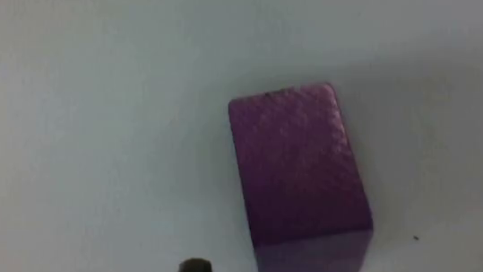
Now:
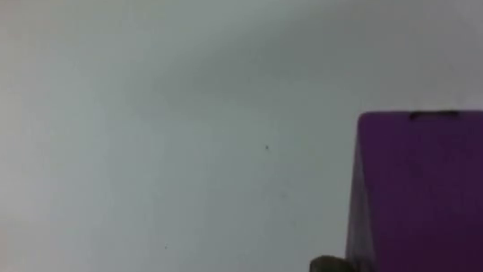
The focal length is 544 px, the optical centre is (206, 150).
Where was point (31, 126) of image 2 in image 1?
[9, 137]
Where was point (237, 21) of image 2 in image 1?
[360, 30]
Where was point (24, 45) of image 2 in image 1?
[13, 13]
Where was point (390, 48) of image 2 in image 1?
out of view
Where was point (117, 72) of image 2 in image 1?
[152, 78]
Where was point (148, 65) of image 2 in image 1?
[201, 75]
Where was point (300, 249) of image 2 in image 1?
out of view
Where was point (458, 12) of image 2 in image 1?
out of view
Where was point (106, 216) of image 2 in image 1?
out of view
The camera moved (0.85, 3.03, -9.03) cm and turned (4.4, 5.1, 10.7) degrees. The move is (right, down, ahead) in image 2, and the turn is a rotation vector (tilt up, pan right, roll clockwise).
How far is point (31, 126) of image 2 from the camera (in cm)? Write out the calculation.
Match in image 1: (9, 137)
Lens distortion: small
Without the rotation = (9, 137) rotated by (-4.4, -5.1, -10.7) degrees = (-43, 222)
Parallax in y = 222 - 126 = 96 px
Pixels from centre = 222 - 150 = 72 px
Depth = (focal length * move down - pixels from centre * move ahead) / parallax = (544 * 3.03 - 72 * (-9.03)) / 96 = (1648.32 - (-650.16)) / 96 = 2298.48 / 96 = 23.9 cm
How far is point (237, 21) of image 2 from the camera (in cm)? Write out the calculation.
Match in image 1: (360, 30)
Lens distortion: small
Without the rotation = (360, 30) rotated by (-4.4, -5.1, -10.7) degrees = (287, 54)
Parallax in x = 287 - 237 = 50 px
Pixels from centre = 287 - 206 = 81 px
Depth = (focal length * move right - pixels from centre * move ahead) / parallax = (544 * 0.85 - 81 * (-9.03)) / 50 = (462.4 - (-731.43)) / 50 = 1193.83 / 50 = 23.9 cm
